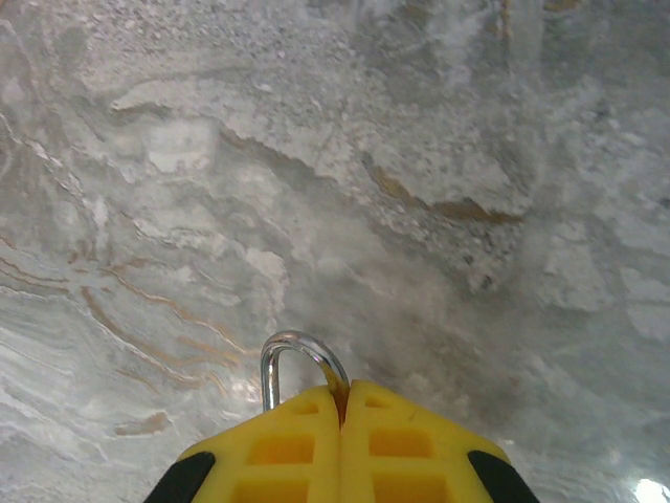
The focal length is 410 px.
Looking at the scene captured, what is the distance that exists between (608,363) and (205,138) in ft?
0.378

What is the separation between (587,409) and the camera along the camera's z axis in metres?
0.092

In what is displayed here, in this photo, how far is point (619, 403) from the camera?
0.296ft

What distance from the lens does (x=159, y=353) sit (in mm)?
129

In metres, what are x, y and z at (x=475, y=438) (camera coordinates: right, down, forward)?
(0.023, 0.031, 0.067)

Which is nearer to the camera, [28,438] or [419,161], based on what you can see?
[419,161]

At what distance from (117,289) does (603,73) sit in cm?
14.3

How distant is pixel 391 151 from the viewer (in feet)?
0.326

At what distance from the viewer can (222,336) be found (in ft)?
0.396

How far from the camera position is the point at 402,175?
9.9 centimetres

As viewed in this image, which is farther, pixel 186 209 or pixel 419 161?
pixel 186 209

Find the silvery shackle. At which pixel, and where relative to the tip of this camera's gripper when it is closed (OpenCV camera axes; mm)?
[298,339], offset (-11, -12, 16)

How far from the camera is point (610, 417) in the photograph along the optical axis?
91 millimetres

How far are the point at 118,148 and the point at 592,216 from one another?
130mm

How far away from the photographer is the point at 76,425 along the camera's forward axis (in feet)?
0.473

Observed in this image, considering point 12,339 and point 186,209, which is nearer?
point 186,209

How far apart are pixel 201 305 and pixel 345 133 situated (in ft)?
0.214

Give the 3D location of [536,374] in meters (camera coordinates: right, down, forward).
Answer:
(0.047, 0.029, 0.095)
